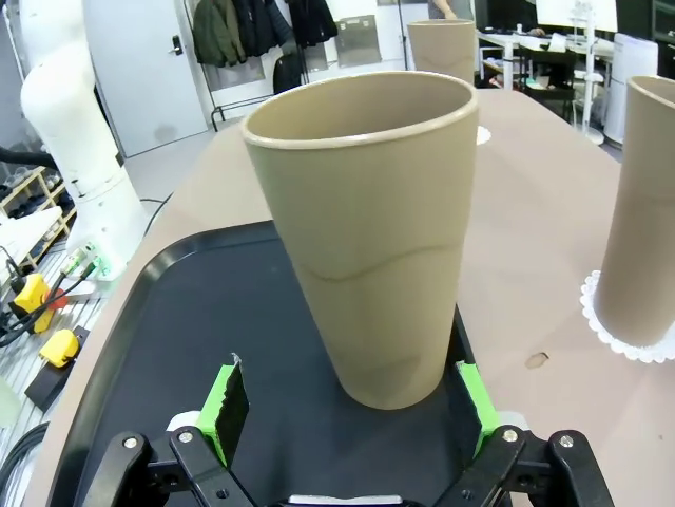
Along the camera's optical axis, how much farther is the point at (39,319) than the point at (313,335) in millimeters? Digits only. 263
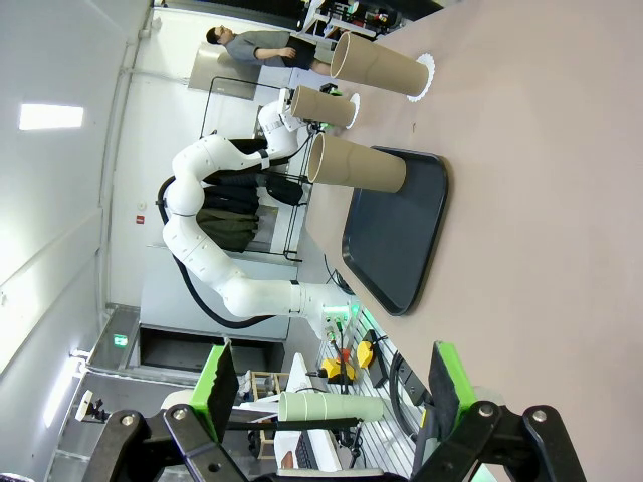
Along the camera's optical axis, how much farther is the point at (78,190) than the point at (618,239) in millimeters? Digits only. 2681
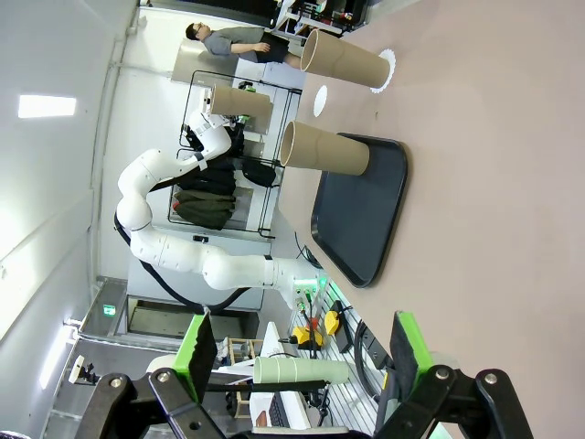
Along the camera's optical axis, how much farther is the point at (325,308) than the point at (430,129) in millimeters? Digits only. 594
